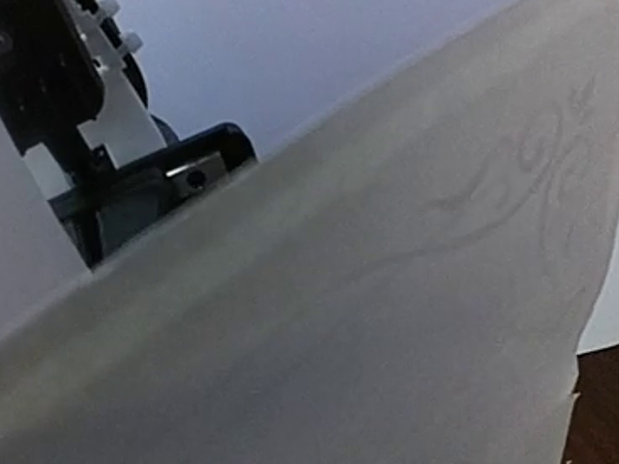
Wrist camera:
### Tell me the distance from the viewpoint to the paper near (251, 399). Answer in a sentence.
The distance from the camera to the paper near (251, 399) is 60 mm.

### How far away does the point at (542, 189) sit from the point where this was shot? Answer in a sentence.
The camera sees the point at (542, 189) at a depth of 85 mm.

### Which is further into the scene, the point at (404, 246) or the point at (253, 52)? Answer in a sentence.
Depth comparison of the point at (404, 246) and the point at (253, 52): the farther is the point at (253, 52).

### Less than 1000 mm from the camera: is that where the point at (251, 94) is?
yes

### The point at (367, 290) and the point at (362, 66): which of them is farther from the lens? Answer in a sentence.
Between the point at (367, 290) and the point at (362, 66), the one lying at greater depth is the point at (362, 66).

